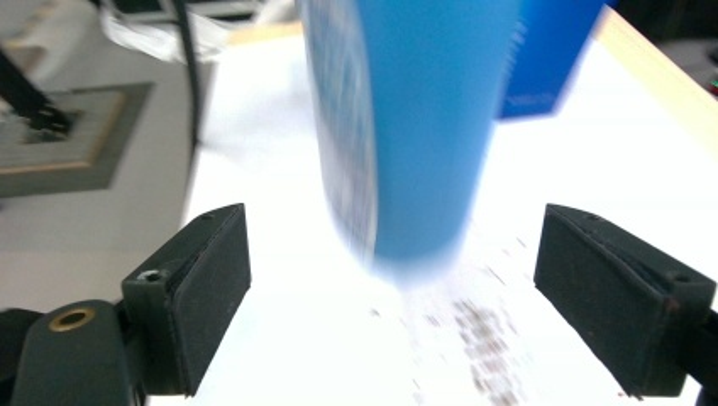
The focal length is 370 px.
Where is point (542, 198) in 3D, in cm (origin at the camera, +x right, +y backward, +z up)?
(16.7, -33.0, 0.5)

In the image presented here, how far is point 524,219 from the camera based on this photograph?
318 millimetres

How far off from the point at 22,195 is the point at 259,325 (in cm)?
146.4

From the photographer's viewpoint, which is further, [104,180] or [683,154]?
[104,180]

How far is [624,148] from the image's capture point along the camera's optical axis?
361 mm

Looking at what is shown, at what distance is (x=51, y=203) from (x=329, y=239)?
136.2cm

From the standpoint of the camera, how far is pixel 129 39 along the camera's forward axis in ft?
5.618

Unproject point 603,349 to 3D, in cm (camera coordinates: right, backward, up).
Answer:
(5.1, -7.6, -3.0)

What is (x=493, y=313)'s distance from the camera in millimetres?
271

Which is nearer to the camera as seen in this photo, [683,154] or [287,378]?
[287,378]

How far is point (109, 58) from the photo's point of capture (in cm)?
172.0

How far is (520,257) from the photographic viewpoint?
0.972ft

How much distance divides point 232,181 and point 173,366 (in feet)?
1.032

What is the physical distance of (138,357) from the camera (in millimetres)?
62

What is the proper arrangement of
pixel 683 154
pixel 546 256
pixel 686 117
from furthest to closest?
pixel 686 117, pixel 683 154, pixel 546 256

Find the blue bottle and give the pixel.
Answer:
(415, 127)

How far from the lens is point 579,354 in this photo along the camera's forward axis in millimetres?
251

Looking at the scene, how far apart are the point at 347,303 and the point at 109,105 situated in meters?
1.638
